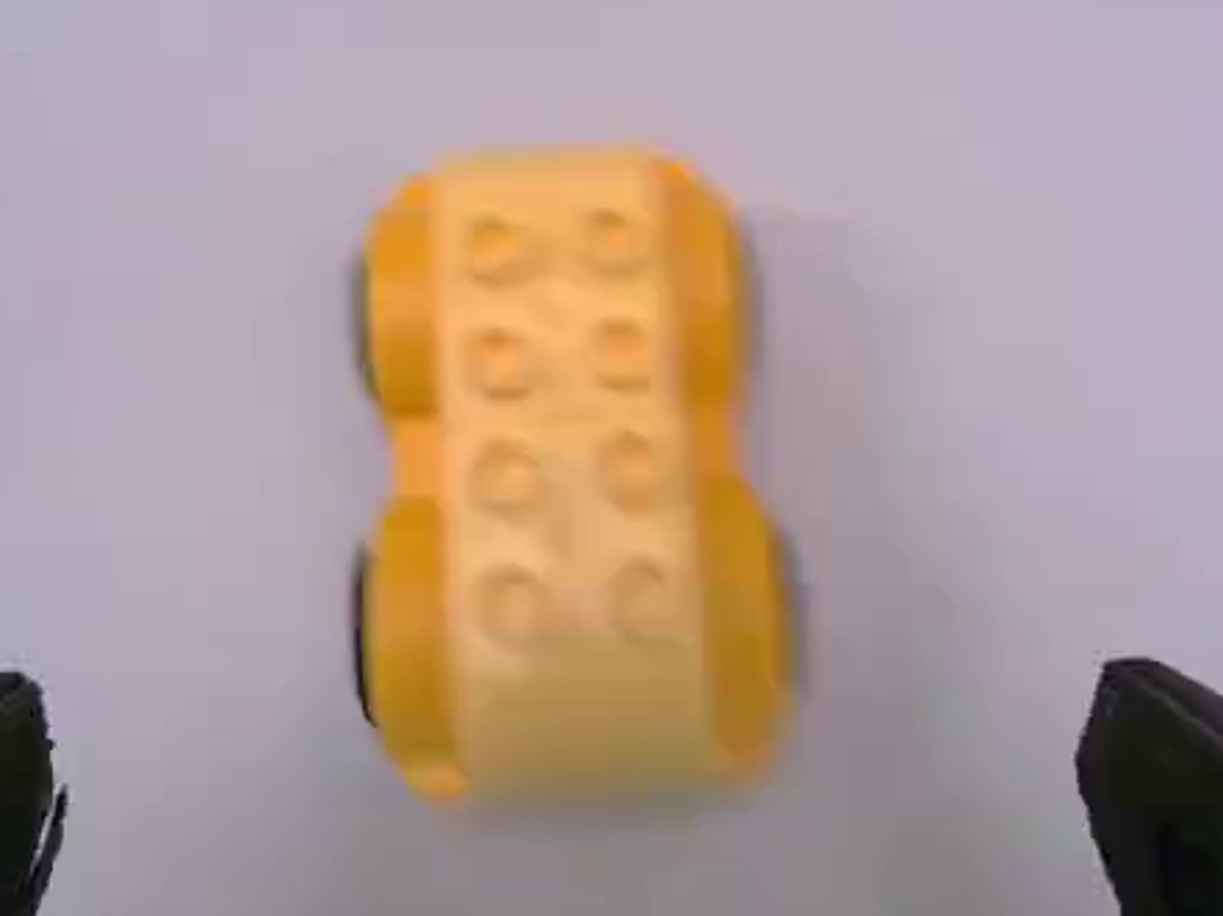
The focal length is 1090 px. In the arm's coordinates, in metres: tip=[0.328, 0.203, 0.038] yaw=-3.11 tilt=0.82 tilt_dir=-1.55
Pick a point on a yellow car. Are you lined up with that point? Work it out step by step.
Yellow car: pixel (585, 488)
Going straight down, the gripper lands at: (570, 734)
Offset right in the picture ≈ 0.002 m
Offset up in the picture ≈ 0.030 m
Picture right, in the arm's axes = (cos(yaw), sin(yaw)) = (cos(-3.11), sin(-3.11)) = (-1.000, -0.032)
Picture up, in the arm's axes = (-sin(yaw), cos(yaw)) = (0.032, -1.000)
Move = offset right × picture right + offset up × picture up = 0.002 × (-1.000, -0.032) + 0.030 × (0.032, -1.000) = (-0.001, -0.030) m
New position = tip + move = (0.328, 0.203) + (-0.001, -0.030) = (0.327, 0.173) m
Length of the move = √((-0.001)² + (-0.030)²) = 0.030 m
Lined up (within 0.02 m)? 0.030 ≥ 0.02, so no
